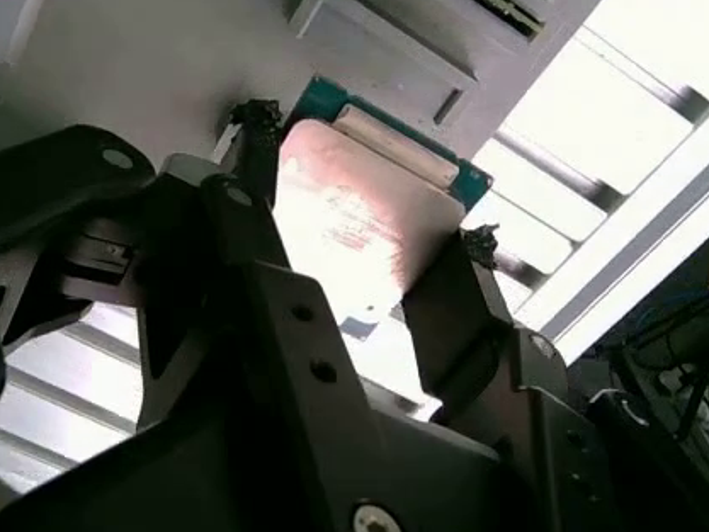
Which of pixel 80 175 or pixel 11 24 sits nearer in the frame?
pixel 80 175

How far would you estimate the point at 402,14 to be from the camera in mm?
200

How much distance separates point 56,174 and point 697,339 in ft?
4.403

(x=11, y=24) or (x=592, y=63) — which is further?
(x=592, y=63)

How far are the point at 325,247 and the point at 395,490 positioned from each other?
0.272ft

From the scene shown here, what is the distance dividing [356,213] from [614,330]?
1.265 m

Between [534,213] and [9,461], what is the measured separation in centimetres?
26.4

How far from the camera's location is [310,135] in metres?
0.133

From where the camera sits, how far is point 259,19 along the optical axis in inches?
7.88

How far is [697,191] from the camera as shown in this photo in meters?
0.242

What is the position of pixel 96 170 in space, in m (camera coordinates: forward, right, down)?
(0.098, -0.039, -0.014)

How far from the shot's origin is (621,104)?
0.737 ft

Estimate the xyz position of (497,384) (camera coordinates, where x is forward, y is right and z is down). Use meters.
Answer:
(0.113, 0.023, 0.020)

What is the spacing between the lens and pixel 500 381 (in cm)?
11.3

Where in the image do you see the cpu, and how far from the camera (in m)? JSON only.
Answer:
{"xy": [363, 211], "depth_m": 0.143}

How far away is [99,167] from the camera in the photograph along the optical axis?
0.324 ft

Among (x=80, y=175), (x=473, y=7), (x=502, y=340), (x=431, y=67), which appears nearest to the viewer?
(x=80, y=175)

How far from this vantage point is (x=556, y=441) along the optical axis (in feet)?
0.301
